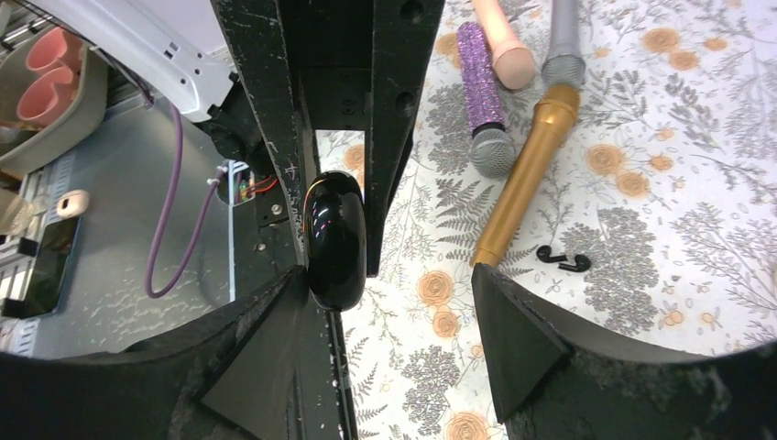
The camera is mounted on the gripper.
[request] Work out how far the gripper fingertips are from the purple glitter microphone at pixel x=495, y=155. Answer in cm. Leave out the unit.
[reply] 32.0
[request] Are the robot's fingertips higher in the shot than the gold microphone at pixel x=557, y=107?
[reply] no
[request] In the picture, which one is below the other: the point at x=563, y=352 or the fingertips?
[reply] the point at x=563, y=352
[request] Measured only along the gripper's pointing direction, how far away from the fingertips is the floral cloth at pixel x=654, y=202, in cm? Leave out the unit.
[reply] 19.8
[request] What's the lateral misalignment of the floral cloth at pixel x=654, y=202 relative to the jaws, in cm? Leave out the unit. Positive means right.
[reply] 27.3
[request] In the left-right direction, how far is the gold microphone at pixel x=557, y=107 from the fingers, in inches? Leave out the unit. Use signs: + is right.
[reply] 7.2
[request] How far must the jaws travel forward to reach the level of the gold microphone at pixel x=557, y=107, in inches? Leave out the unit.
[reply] 11.7
